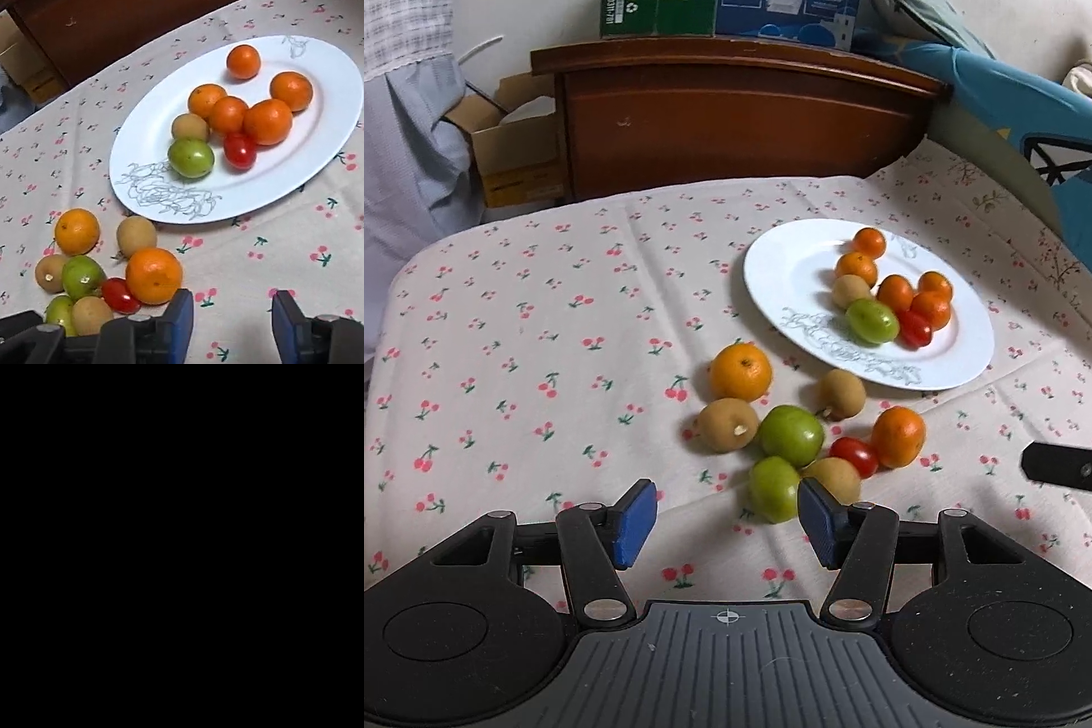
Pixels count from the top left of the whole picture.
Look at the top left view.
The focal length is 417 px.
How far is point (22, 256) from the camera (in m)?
0.324
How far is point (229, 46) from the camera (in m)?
0.373
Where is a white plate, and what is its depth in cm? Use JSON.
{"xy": [290, 173], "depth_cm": 25.0}
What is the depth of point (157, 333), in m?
0.103
